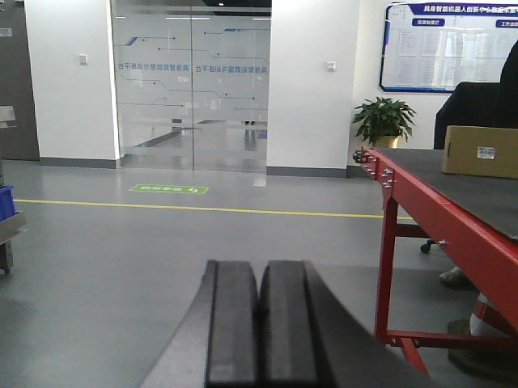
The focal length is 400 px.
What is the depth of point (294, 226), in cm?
288.1
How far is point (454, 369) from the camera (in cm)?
147.2
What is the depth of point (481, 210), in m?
0.88
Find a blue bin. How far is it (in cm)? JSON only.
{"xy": [8, 210], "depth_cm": 198.4}
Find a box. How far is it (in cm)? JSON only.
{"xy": [484, 151], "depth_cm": 123.6}
